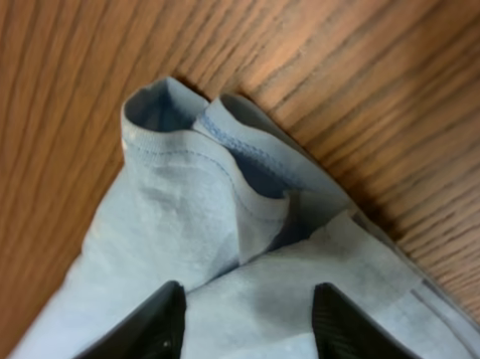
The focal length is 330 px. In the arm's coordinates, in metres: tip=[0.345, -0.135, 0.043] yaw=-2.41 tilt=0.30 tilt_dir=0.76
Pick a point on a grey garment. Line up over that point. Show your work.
Grey garment: pixel (220, 195)
Where the gripper would land: (272, 239)
Offset right in the picture ≈ -0.022 m
Offset up in the picture ≈ 0.013 m
Picture right, in the arm's axes = (cos(yaw), sin(yaw)) = (cos(-2.41), sin(-2.41)) = (-0.744, -0.668)
Picture up, in the arm's axes = (-sin(yaw), cos(yaw)) = (0.668, -0.744)
Move = offset right × picture right + offset up × picture up = -0.022 × (-0.744, -0.668) + 0.013 × (0.668, -0.744) = (0.025, 0.005) m
Goal = tip + move = (0.345, -0.135) + (0.025, 0.005) = (0.370, -0.130) m
Distance to move = √(0.025² + 0.005²) = 0.025 m
Already lined up (within 0.02 m)? 0.025 ≥ 0.02, so no
